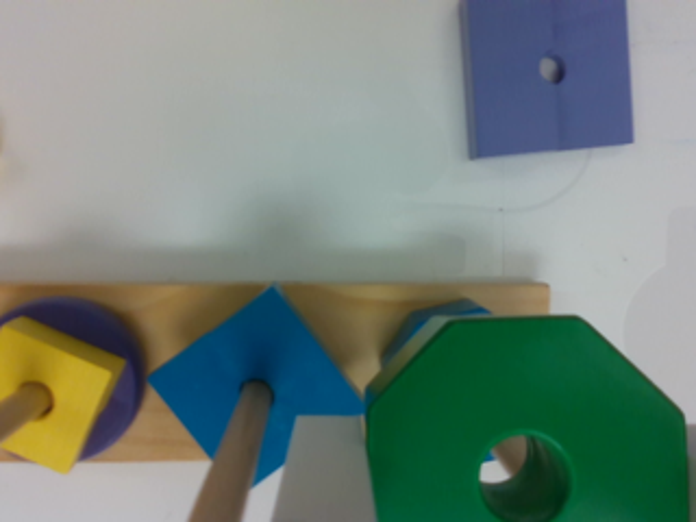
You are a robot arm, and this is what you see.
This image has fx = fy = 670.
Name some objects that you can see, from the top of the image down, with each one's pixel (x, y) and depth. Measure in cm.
- blue square block: [542, 75], 33.1 cm
- purple round disc: [90, 322], 30.2 cm
- blue square block: [266, 340], 28.5 cm
- yellow square block: [81, 379], 28.3 cm

